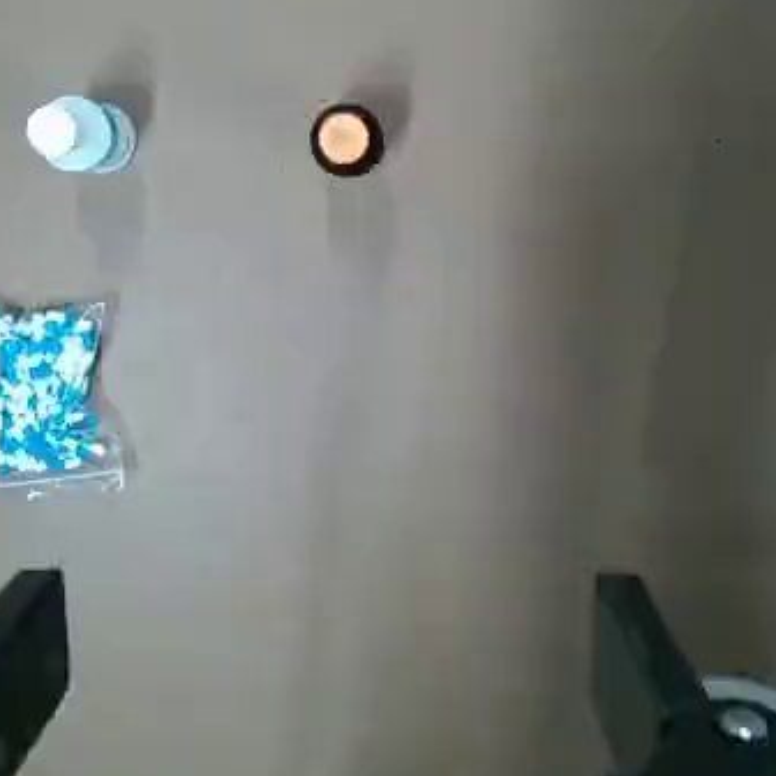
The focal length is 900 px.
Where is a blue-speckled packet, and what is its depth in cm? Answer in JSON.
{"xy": [51, 433], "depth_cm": 63.3}
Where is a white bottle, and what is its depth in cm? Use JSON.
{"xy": [84, 135], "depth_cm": 53.3}
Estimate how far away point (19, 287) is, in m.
0.63
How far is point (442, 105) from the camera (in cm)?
61.0
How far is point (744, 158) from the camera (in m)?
0.61
